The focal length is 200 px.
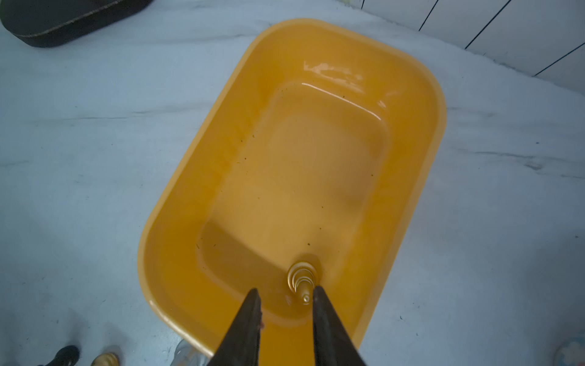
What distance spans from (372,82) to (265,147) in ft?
0.39

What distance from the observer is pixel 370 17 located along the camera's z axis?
10.17 inches

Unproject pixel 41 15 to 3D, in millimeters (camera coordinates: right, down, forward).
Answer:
(-313, -202, 264)

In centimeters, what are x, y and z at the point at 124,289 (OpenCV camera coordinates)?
(-16.3, 10.1, 20.8)

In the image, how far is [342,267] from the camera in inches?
7.65

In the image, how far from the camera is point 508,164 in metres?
0.21

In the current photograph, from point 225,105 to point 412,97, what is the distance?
159 mm

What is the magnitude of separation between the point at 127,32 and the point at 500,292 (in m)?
0.50

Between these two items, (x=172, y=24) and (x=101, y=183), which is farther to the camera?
(x=172, y=24)

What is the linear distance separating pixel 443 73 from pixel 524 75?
0.09 metres

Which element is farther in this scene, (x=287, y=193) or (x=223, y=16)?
(x=223, y=16)

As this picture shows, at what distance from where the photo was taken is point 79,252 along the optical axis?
21.9 cm

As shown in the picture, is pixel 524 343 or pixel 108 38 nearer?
pixel 524 343

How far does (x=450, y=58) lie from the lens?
23.6cm

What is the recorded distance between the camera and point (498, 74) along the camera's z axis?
22.8 cm

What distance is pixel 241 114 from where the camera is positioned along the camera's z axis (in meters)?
0.20

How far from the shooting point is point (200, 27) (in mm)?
270

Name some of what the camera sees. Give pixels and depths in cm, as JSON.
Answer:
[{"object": "yellow-orange storage box", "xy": [189, 177], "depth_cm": 16.8}]
